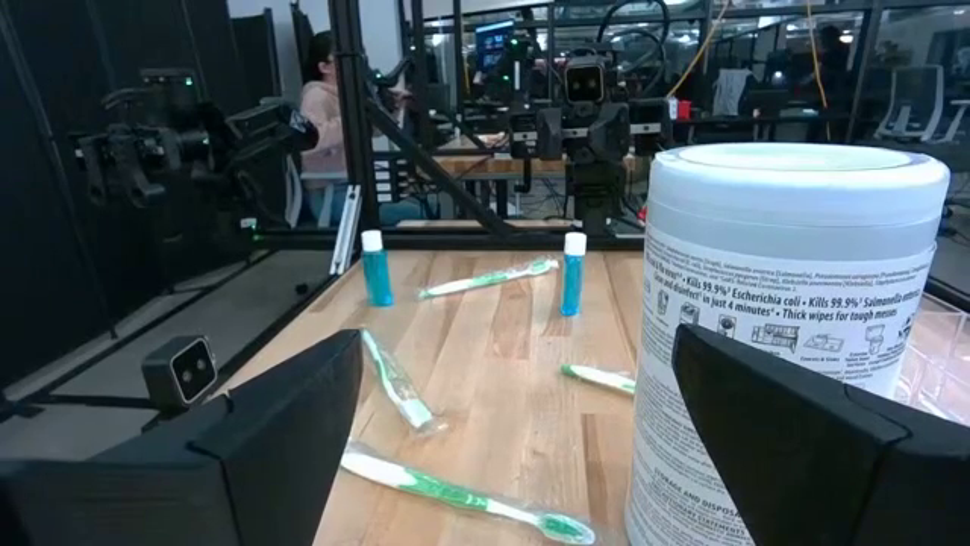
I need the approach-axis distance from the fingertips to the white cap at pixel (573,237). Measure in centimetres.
The white cap at pixel (573,237): 42.4 cm.
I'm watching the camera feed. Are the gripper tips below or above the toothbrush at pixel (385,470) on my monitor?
The gripper tips appear above the toothbrush at pixel (385,470) in the picture.
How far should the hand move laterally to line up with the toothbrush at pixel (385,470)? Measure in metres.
Around 0.077 m to the left.
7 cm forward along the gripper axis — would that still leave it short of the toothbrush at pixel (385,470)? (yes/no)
Yes
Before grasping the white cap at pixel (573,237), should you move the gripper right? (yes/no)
Yes
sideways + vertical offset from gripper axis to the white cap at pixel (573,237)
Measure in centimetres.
Move 8.7 cm to the right and 9.7 cm down.
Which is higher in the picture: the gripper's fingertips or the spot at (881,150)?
The spot at (881,150) is higher in the picture.
